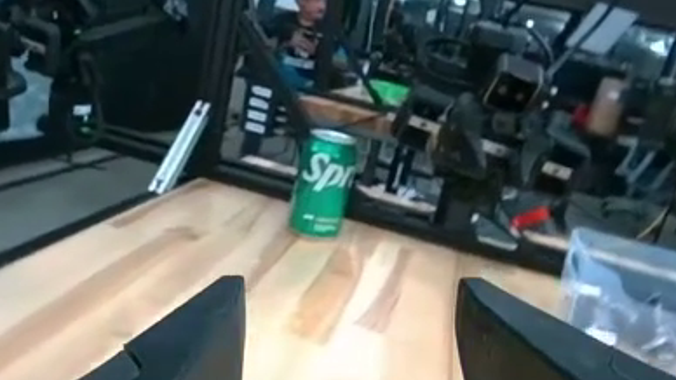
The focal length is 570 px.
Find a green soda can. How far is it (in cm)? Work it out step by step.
Position in the image: (326, 166)
Edges: (311, 236), (336, 130)
Size in pixels = √((336 - 311)² + (236 - 130)²) = 109 px
Actual size ≈ 12.4 cm
Distance = focal length × actual size / size in pixels = 570 × 12.4 / 109 = 64.8 cm
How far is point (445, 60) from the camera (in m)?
0.621
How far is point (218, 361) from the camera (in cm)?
8.2
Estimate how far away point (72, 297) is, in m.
0.450
